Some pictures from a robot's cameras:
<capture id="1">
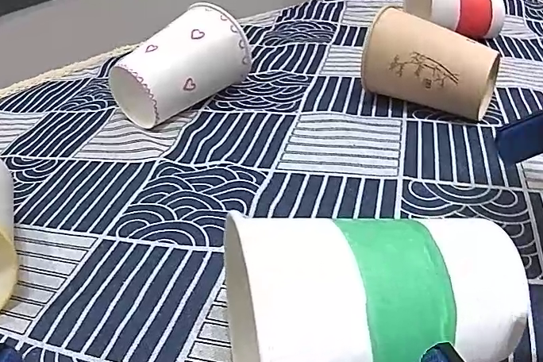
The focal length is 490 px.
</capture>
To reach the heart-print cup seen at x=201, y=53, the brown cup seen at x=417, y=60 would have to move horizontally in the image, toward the left.
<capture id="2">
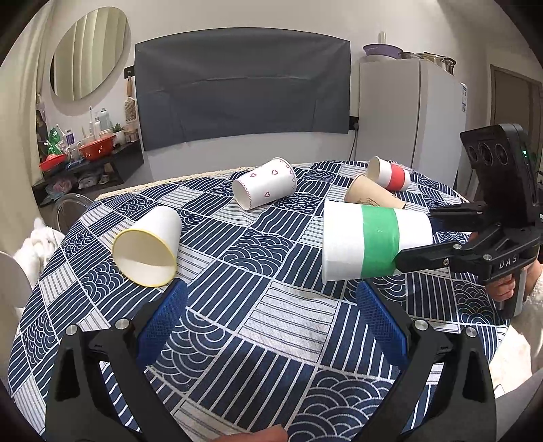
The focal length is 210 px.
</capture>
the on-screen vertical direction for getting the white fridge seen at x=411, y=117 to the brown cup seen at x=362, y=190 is down
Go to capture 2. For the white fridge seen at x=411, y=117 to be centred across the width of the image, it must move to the left.
